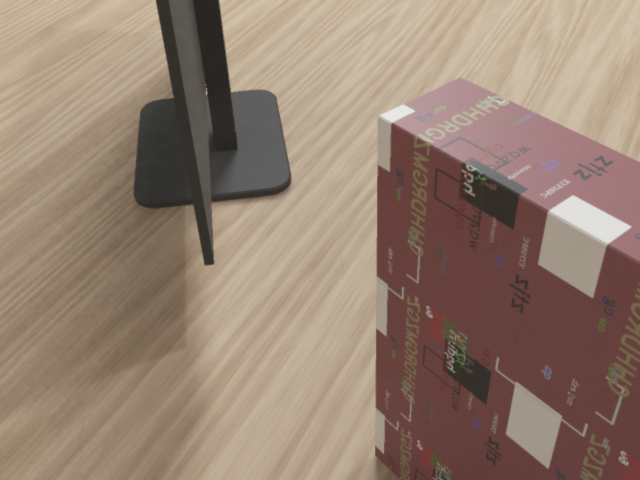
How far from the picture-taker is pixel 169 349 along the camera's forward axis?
0.657 meters

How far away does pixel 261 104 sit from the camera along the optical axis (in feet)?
3.114

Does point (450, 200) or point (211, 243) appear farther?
point (211, 243)

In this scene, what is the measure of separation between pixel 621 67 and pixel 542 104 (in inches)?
5.87

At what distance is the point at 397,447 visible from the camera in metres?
0.531

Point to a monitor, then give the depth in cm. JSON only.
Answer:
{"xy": [231, 153], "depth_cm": 86.8}

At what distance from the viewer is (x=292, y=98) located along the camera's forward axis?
0.977 m

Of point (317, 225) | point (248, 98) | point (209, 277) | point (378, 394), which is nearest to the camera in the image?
point (378, 394)

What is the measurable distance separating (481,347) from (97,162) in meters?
0.609

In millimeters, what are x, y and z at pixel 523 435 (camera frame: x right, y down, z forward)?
(107, 102, 403)

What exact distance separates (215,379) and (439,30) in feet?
2.253

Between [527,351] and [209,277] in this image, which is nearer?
[527,351]

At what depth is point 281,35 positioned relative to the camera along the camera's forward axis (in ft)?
3.672

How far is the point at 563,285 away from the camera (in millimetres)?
330

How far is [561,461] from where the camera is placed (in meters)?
0.387

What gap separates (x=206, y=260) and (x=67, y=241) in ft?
0.753

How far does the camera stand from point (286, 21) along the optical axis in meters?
1.156

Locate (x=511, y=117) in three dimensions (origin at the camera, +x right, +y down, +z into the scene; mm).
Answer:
(93, -60, 376)
